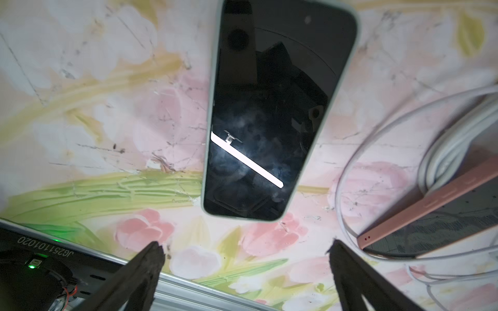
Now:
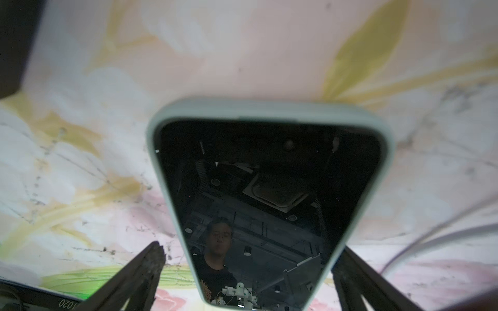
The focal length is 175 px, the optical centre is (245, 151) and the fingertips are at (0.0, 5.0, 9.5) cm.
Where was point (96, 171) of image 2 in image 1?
[147, 43]
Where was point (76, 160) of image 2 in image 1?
[133, 27]
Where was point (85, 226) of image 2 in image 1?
[107, 112]
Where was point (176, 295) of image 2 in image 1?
[167, 219]
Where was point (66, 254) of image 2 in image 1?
[64, 155]
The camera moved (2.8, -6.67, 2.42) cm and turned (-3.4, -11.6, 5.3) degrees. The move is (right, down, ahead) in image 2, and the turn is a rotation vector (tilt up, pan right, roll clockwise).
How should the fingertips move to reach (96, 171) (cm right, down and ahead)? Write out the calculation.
Match in image 1: (147, 43)
Lens distortion: small
With the camera's turn undone = (147, 43) rotated by (3.4, 11.6, -5.3) degrees = (178, 47)
Shift in y = 47 - 171 = -124 px
Pixels from centre = 47 - 151 = -104 px
Depth = (focal length * move down - pixels from centre * move ahead) / shift = (175 * (-6.67) - (-104) * 2.42) / (-124) = (-1167.25 - (-251.68)) / (-124) = -915.57 / (-124) = 7.4 cm
Right of the camera = (x - centre x) * depth / focal length = (96 - 245) * 7.4 / 175 = -6.3 cm
Down from the camera = (y - centre y) * depth / focal length = (171 - 151) * 7.4 / 175 = 0.8 cm
Offset = (right, down, depth) - fingertips = (-6.3, 0.8, 7.4) - (0.0, 5.0, 9.5) = (-6.3, -4.2, -2.1) cm
Between the fingers? no
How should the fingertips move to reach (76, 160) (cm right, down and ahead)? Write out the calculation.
Match in image 1: (133, 27)
Lens distortion: small
With the camera's turn undone = (133, 27) rotated by (3.4, 11.6, -5.3) degrees = (164, 34)
Shift in y = 34 - 160 = -126 px
Pixels from centre = 34 - 151 = -117 px
Depth = (focal length * move down - pixels from centre * move ahead) / shift = (175 * (-6.67) - (-117) * 2.42) / (-126) = (-1167.25 - (-283.14)) / (-126) = -884.11 / (-126) = 7.0 cm
Right of the camera = (x - centre x) * depth / focal length = (76 - 245) * 7.0 / 175 = -6.8 cm
Down from the camera = (y - centre y) * depth / focal length = (160 - 151) * 7.0 / 175 = 0.4 cm
Offset = (right, down, depth) - fingertips = (-6.8, 0.4, 7.0) - (0.0, 5.0, 9.5) = (-6.8, -4.6, -2.5) cm
Between the fingers? no
